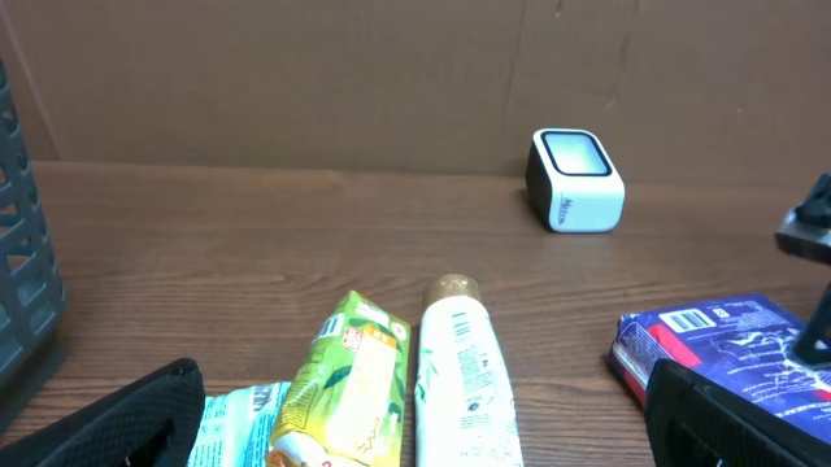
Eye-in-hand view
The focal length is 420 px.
How far off are the gripper fingertips from the small white box-shaped scanner? I need it in millimeters. Format: JSON
=> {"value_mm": 434}
How far off are the gripper fingertips from the green packet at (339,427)? I need it in millimeters. Format: JSON
=> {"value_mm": 150}
How far off are the gripper fingertips from the white tube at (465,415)? I need it in millimeters. Format: JSON
=> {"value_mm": 159}
